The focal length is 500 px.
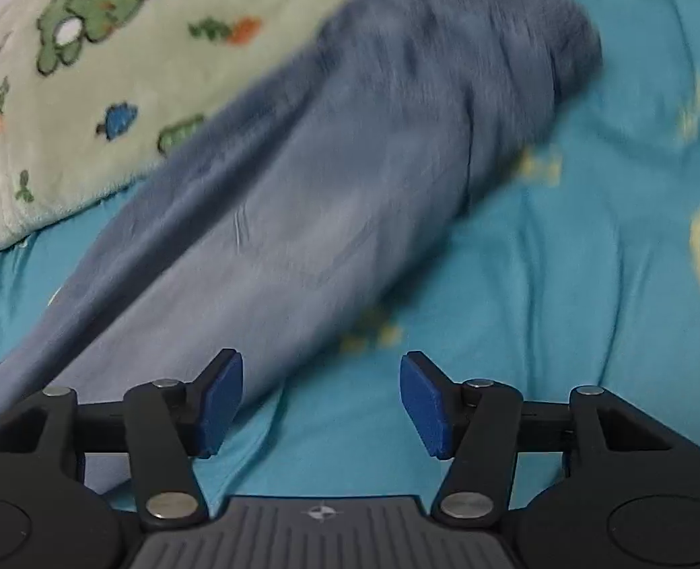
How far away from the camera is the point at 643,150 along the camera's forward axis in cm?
24.2

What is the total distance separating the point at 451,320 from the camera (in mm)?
251

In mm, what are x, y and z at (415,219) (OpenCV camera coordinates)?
(33, -32, 248)

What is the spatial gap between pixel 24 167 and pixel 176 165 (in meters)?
0.285

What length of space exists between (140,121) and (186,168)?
0.489ft

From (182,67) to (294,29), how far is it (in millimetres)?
124

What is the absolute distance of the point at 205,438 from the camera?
0.293 feet

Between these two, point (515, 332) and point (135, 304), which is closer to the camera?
point (515, 332)

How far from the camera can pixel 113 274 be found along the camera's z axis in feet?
1.040

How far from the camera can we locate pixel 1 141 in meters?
0.499

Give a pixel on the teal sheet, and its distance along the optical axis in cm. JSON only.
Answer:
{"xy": [659, 204], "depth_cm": 22.2}

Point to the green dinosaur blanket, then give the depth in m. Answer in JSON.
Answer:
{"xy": [161, 2], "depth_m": 0.473}

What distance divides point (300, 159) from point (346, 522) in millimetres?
289

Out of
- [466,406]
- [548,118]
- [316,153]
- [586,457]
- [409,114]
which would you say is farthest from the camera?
[316,153]

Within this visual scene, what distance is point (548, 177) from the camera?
0.259 metres

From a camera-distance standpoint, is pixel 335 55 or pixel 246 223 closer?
pixel 246 223

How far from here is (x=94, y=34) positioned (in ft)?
1.577

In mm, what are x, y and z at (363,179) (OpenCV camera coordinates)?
(8, -62, 291)

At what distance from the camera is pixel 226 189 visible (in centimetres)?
34.5
